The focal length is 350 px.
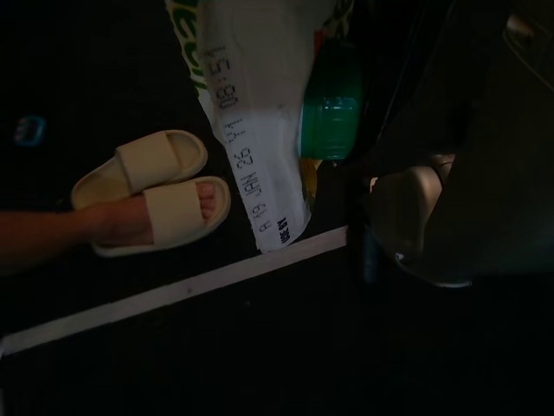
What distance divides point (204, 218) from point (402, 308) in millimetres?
324

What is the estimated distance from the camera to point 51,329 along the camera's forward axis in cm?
55.0

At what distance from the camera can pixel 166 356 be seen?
21.56 inches

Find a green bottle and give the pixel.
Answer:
[329,109]

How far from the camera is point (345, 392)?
541 millimetres

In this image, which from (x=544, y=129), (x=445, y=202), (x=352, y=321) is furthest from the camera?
(x=352, y=321)

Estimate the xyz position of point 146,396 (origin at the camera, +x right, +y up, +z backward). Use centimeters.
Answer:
(-20.8, -30.4, -55.7)

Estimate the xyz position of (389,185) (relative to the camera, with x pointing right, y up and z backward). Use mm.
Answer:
(121, 21, -379)

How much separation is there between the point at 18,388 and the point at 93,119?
446 millimetres

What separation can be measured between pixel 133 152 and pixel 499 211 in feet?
1.484

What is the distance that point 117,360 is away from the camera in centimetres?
55.1

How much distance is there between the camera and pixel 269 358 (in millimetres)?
543

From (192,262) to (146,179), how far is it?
0.460 ft

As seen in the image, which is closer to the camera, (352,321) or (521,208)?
(521,208)

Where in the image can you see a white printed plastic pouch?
[250, 121]

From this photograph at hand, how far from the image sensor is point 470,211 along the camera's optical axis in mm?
235

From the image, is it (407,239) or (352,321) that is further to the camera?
(352,321)

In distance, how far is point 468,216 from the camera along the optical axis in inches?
9.34

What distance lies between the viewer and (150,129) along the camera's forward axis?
1.813 ft
